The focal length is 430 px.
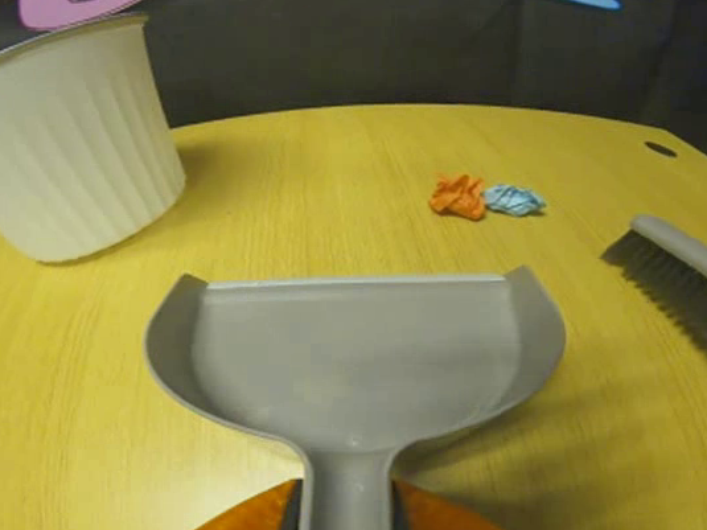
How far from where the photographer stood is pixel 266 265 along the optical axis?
0.990ft

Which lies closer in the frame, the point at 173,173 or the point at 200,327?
the point at 200,327

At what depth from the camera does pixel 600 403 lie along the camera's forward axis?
196 millimetres

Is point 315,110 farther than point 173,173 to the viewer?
Yes

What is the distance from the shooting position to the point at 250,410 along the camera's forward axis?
0.622 ft

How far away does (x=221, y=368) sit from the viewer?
210 millimetres

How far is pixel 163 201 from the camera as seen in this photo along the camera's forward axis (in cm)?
36.1

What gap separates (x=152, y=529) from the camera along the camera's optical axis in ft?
0.501

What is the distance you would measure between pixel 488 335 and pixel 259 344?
0.411 feet

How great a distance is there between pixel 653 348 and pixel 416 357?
16.6 cm

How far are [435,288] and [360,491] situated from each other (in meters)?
0.151

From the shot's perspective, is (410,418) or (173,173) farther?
(173,173)

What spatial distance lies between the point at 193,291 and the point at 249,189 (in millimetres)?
177

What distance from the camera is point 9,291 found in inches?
12.14

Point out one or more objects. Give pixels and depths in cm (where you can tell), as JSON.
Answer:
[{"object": "grey dustpan", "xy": [353, 353], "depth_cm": 21.4}, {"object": "yellow desktop", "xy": [62, 439], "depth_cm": 19.3}, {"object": "white ribbed garbage bin", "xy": [56, 142], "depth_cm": 23.7}, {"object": "grey broom", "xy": [697, 287]}]

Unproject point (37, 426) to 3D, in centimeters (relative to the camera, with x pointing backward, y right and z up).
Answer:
(-19.9, -20.8, -10.7)

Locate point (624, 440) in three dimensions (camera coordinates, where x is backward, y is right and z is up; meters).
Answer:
(-0.176, 0.150, -0.100)

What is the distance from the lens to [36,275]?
0.321 m
